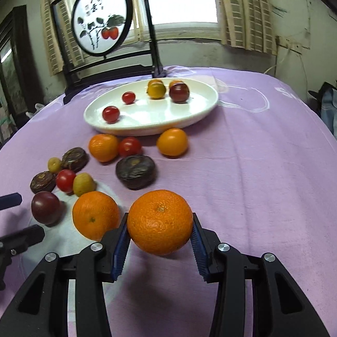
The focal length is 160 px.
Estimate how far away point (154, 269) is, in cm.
11.7
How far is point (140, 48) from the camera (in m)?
0.826
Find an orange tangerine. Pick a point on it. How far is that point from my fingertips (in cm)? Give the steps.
Where the fingertips would meet: pixel (162, 220), depth ~ 12.9 cm
Orange tangerine: pixel (160, 222), depth ~ 9.3 cm
Forward = object depth - fingertip depth = 9.3 - 12.9 = -3.6 cm
Right of the fingertips ~ -0.1 cm
Down from the fingertips ~ -0.9 cm
Distance = sqrt(forward**2 + right**2 + down**2) = sqrt((-3.6)**2 + (-0.1)**2 + (-0.9)**2) = 3.7 cm
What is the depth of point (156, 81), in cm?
32.4
